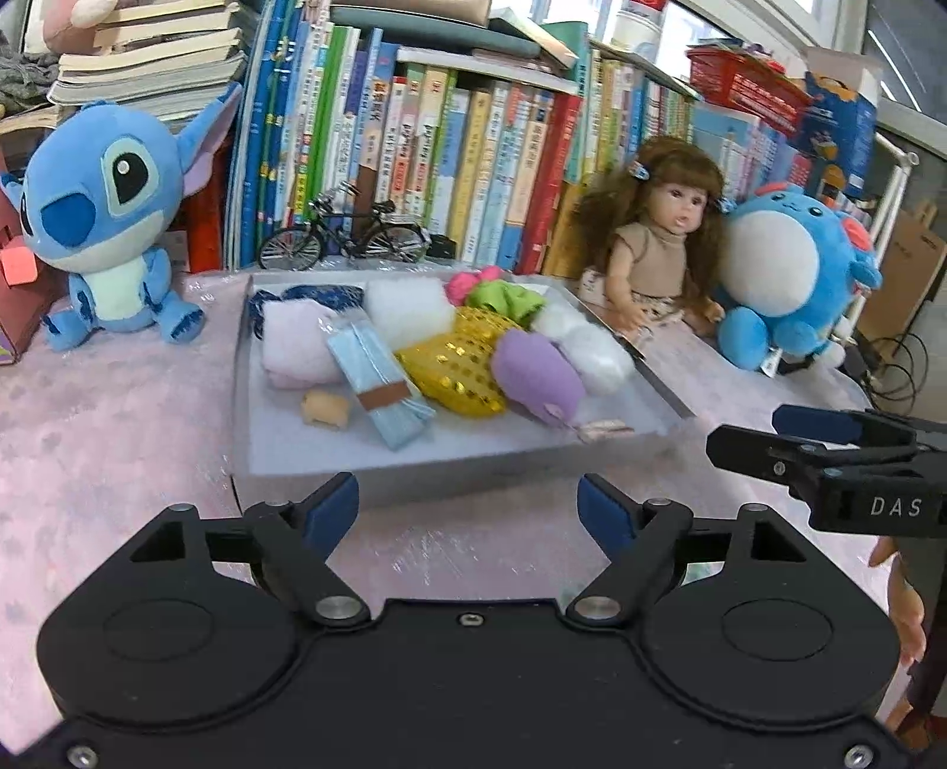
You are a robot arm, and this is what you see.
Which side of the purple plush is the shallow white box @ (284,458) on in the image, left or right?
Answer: left
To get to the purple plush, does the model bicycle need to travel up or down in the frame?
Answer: down
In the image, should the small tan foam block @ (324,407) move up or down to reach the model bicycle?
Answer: up
